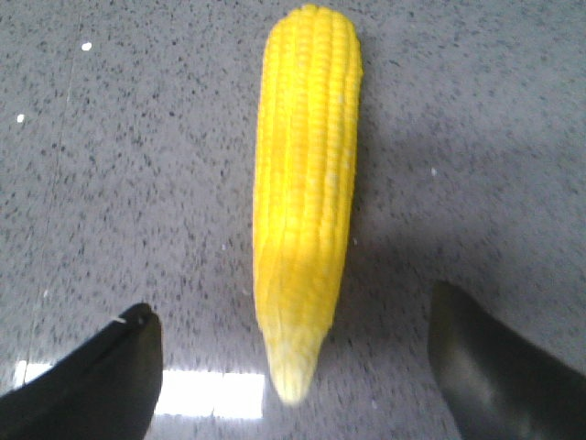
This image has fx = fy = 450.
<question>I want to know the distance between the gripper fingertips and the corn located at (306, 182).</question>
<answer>9.9 cm, roughly.</answer>
